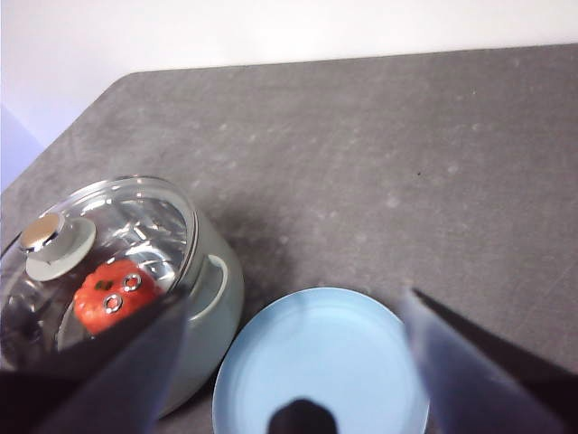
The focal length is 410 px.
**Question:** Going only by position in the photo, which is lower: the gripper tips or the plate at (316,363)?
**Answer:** the plate at (316,363)

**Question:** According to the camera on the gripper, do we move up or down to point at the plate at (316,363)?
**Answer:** down

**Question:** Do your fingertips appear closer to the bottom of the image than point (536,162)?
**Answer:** yes

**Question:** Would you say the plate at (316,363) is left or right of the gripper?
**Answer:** right

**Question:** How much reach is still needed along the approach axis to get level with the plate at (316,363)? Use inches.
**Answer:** 8.3 in

